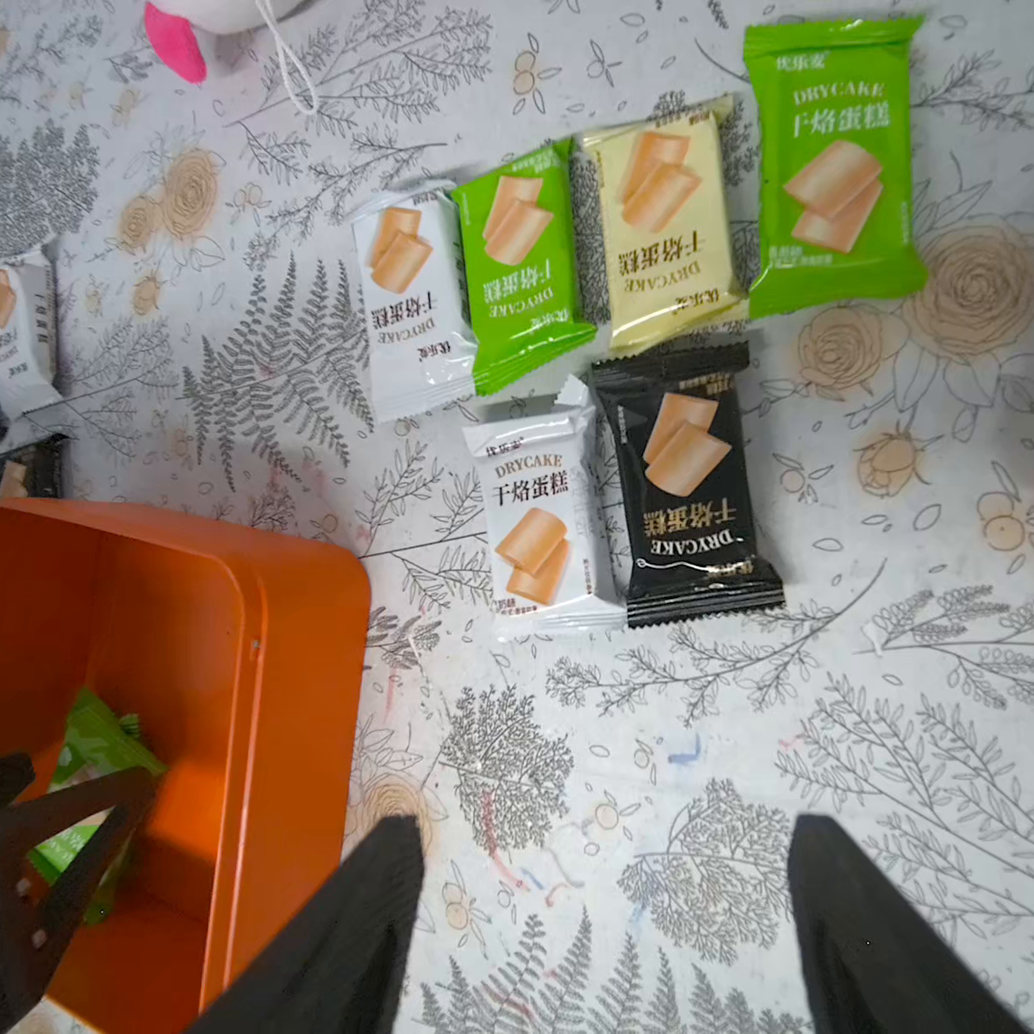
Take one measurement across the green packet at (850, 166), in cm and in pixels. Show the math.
Physical span ≈ 4.4 cm
Opposite edges: (763, 169), (910, 165)
Span in pixels = √((910 − 763)² + (169 − 165)²) = 147 px
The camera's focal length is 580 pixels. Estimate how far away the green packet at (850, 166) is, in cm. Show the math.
Distance = focal length × physical span / span in pixels = 580 × 4.4 / 147 = 17.4 cm
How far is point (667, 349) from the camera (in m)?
0.205
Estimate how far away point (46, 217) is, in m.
0.344
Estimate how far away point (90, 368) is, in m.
0.327
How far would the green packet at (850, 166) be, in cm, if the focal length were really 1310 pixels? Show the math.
Distance = focal length × physical span / span in pixels = 1310 × 4.4 / 147 = 39.2 cm
